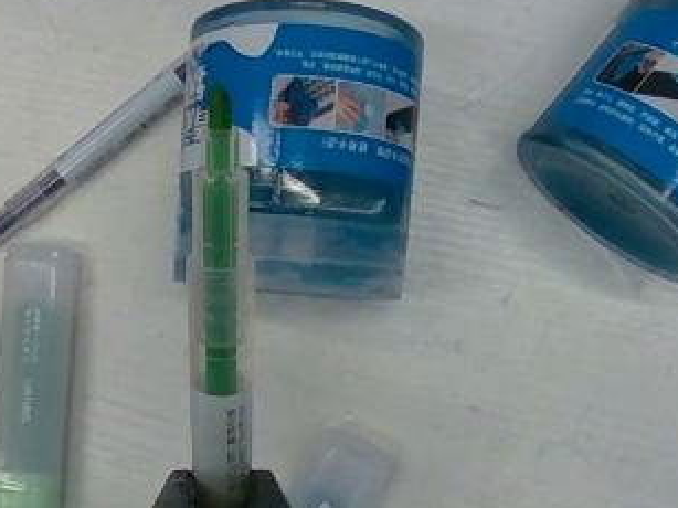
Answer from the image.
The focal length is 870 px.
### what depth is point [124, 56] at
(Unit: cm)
28.2 cm.

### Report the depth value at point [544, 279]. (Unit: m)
0.276 m or so.

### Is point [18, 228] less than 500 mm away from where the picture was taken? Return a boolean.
true

